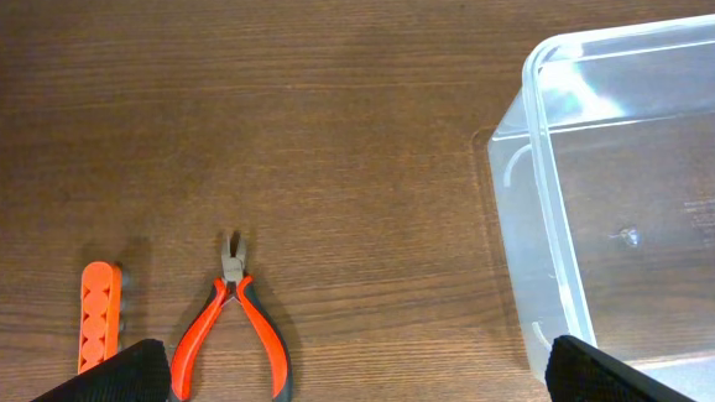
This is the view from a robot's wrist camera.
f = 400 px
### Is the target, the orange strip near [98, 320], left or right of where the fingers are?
left

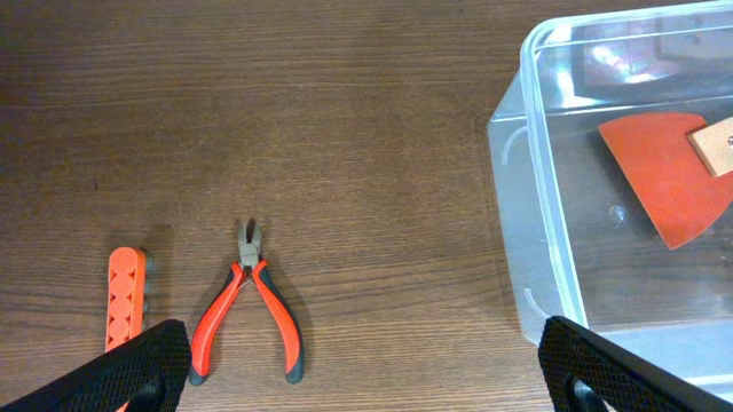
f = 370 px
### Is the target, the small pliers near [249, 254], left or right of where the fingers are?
left

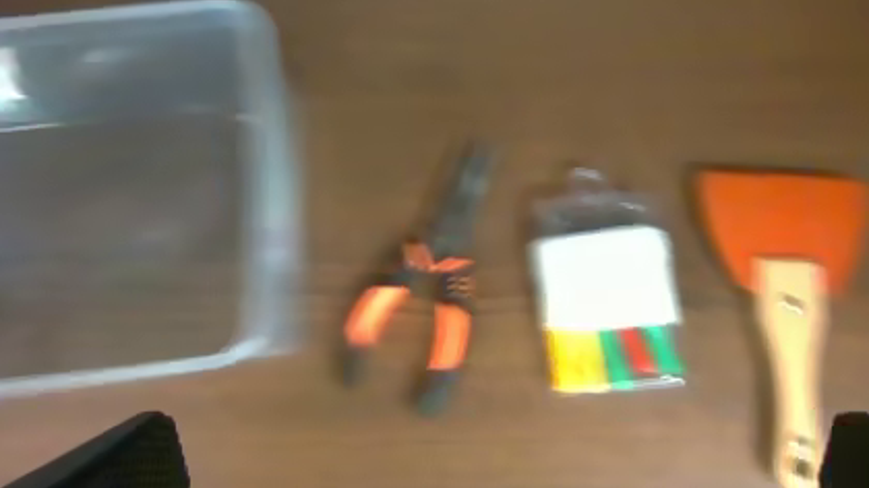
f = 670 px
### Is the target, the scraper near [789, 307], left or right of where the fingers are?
right

